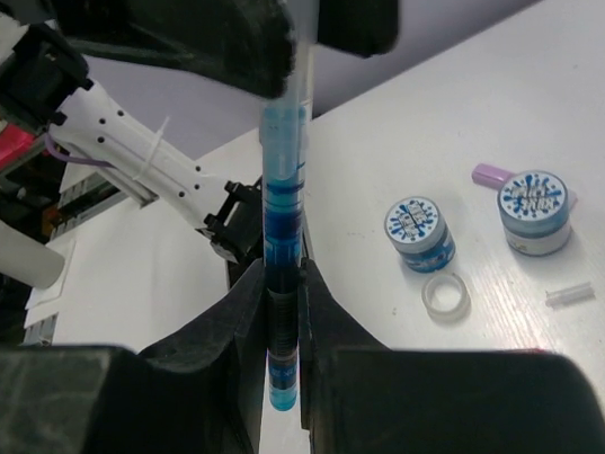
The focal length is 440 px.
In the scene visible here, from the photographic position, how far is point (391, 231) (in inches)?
19.39

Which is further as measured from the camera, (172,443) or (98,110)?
(98,110)

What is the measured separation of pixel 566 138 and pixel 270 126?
0.550 m

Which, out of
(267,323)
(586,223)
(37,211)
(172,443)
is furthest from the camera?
(37,211)

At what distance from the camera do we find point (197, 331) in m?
0.086

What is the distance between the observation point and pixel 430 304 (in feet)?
1.613

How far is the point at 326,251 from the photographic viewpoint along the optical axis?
610 mm

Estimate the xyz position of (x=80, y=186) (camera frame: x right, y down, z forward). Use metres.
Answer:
(-0.538, -0.098, 1.061)

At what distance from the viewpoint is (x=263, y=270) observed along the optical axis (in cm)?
12.9

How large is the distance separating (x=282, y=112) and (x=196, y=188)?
0.434 meters

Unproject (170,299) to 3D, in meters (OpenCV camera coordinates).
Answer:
(-0.209, 0.114, 0.704)

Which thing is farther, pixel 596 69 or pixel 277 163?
pixel 596 69

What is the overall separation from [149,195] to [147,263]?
15.7 cm

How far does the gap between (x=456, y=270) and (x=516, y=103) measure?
10.12 inches

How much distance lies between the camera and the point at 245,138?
32.57 inches

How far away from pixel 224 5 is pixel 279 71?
1.3cm

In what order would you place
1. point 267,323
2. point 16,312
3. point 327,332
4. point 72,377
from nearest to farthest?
point 72,377 < point 327,332 < point 267,323 < point 16,312

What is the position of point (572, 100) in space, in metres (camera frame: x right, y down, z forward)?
(0.341, -0.159, 0.548)

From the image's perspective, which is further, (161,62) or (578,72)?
(578,72)

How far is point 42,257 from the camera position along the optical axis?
2.825ft

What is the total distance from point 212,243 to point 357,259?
0.187m

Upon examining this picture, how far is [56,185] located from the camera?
1499mm

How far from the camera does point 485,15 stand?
716 mm
